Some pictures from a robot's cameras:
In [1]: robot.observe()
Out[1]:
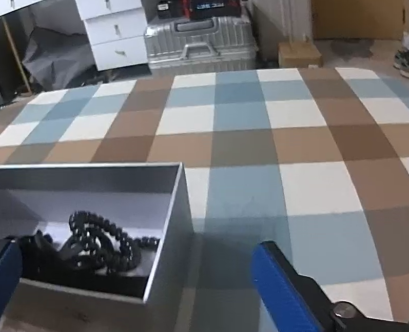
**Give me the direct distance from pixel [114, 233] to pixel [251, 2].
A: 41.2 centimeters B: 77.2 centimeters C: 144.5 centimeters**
C

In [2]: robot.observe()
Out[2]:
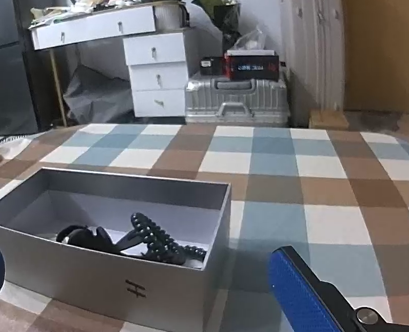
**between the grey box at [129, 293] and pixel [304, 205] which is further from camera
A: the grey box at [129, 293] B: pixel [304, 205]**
B

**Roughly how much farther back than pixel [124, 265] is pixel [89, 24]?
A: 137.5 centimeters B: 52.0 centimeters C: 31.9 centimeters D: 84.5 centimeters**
A

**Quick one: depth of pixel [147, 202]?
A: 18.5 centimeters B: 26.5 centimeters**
B

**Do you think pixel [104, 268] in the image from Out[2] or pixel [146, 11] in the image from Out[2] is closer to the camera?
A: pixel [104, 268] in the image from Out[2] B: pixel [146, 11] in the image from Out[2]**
A

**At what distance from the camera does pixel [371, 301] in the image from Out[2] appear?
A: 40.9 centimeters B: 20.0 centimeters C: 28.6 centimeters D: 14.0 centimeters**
B

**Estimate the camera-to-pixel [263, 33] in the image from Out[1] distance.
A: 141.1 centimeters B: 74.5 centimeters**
A

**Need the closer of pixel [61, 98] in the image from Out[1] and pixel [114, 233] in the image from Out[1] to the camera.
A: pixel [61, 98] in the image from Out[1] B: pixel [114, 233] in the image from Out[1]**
B

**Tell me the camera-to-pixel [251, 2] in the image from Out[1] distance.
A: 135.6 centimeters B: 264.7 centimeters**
A

